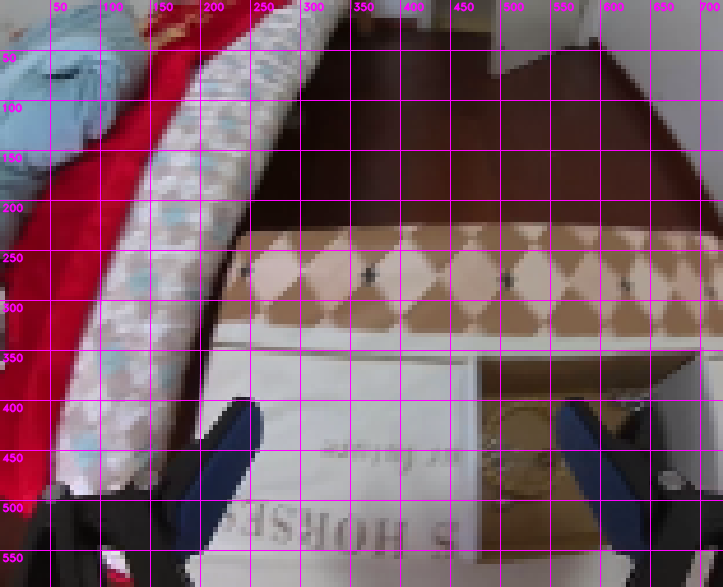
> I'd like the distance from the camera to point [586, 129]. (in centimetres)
109.5 centimeters
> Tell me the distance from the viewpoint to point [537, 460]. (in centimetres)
23.5 centimeters
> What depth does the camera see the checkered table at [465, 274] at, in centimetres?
32.3 centimeters
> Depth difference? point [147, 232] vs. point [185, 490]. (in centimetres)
31.2 centimeters
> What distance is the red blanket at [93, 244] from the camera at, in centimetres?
34.3 centimeters
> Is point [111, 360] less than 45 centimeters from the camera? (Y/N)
Y
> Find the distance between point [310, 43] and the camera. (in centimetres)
71.1 centimeters
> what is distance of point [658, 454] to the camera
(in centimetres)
17.5 centimeters
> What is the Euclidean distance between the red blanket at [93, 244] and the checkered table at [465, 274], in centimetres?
39.3 centimeters
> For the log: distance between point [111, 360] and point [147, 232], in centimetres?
15.1 centimeters
